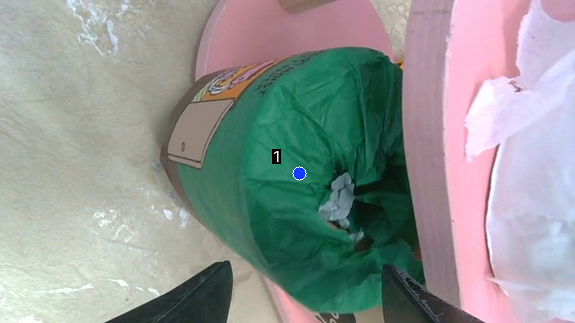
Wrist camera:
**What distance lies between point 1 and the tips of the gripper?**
1.6 inches.

